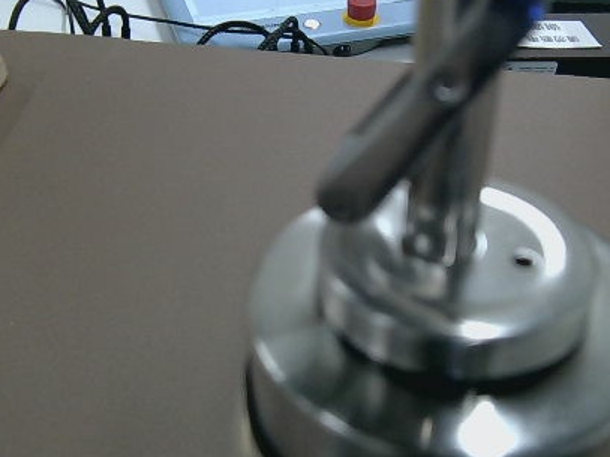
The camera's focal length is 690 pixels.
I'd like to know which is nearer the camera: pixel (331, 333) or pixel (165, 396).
Pixel (331, 333).
